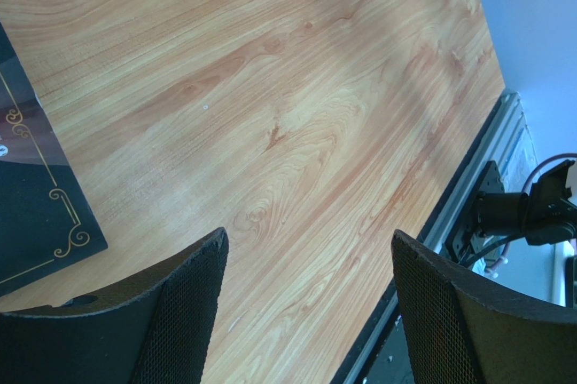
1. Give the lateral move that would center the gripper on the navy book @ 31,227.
134 mm to the left
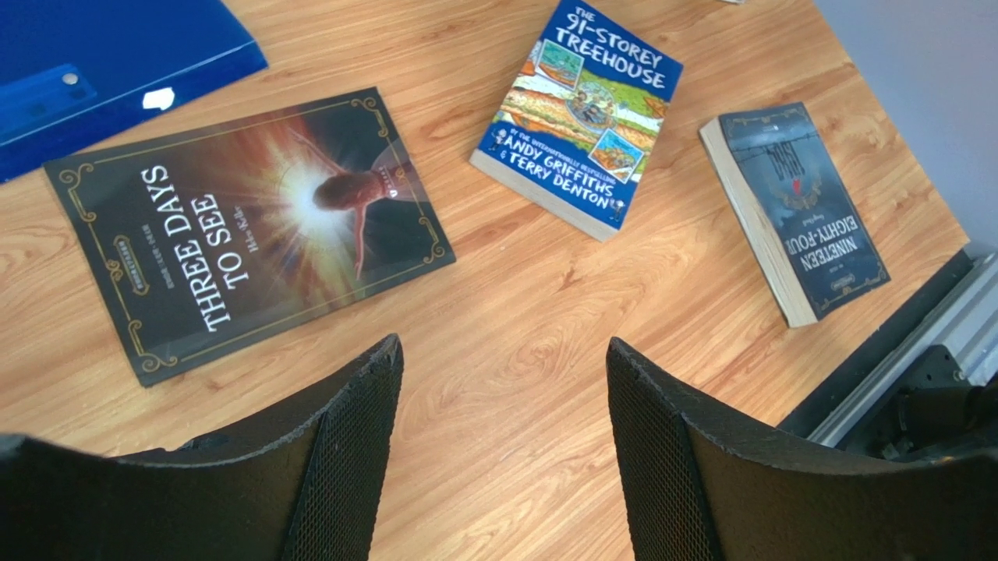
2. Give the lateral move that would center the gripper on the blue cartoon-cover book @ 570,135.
51 mm to the right
